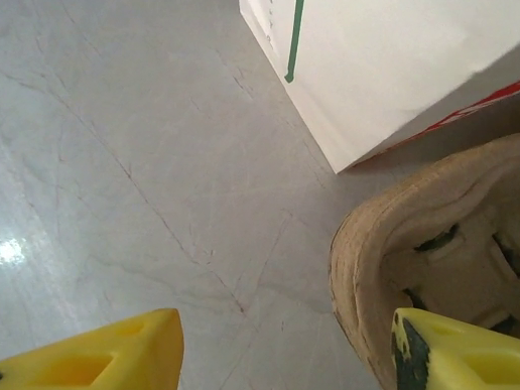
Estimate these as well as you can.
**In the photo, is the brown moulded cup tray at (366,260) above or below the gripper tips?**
above

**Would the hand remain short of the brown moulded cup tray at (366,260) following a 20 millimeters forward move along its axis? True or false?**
true

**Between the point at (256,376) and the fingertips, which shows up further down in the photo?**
the point at (256,376)

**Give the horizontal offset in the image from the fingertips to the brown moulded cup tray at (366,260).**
2.6 centimeters right

